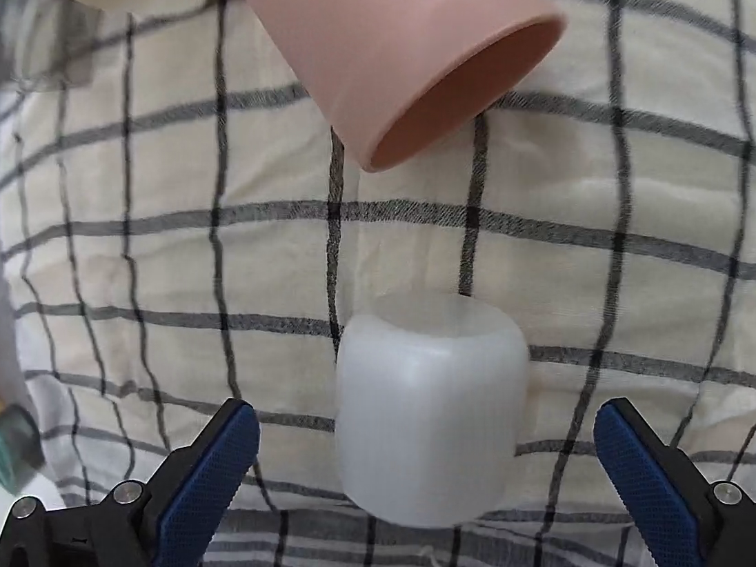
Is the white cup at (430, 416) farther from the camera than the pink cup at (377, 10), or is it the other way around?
The white cup

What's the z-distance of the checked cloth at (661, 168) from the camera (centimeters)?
14.3 centimeters

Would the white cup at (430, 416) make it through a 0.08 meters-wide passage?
Yes

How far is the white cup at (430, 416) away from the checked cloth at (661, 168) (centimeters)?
12.5 centimeters

